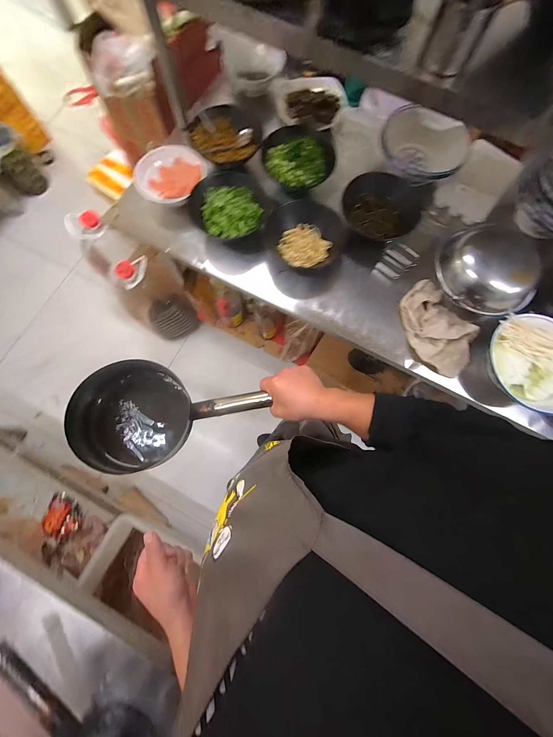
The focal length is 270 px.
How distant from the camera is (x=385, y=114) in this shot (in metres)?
0.70

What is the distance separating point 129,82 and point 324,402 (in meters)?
0.99

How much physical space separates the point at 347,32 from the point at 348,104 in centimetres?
37.9

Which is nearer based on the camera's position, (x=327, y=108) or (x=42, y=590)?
(x=42, y=590)

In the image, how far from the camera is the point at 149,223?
0.75 metres

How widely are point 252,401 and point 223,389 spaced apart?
989mm

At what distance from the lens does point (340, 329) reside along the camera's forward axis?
0.68 meters

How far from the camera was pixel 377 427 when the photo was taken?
1.240ft

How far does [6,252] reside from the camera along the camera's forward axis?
4.859 ft

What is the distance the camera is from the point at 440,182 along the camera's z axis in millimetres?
759

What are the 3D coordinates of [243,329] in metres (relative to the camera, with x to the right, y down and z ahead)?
(-0.157, -0.190, 1.312)

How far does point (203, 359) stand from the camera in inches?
56.70

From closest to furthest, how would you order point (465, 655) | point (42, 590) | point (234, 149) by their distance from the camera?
point (465, 655), point (42, 590), point (234, 149)

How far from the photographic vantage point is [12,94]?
1.40m

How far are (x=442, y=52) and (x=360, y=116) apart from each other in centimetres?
32.7

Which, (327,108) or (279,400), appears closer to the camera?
(279,400)

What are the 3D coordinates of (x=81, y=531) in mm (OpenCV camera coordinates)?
(-757, 633, 1059)

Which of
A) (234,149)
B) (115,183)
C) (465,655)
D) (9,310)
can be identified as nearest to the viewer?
(465,655)

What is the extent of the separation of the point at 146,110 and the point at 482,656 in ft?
4.10

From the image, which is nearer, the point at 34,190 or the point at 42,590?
the point at 42,590

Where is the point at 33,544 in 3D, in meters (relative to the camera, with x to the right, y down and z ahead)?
(-0.919, 0.667, 1.031)

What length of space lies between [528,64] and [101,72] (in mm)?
1022

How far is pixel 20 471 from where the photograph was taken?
3.705 ft
